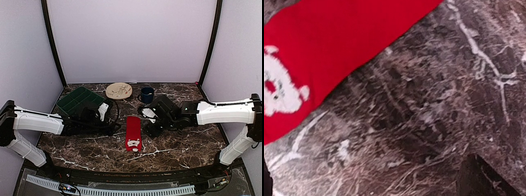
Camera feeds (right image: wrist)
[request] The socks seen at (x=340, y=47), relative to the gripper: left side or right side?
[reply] left
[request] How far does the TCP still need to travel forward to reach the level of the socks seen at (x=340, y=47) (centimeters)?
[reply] 13.2 cm
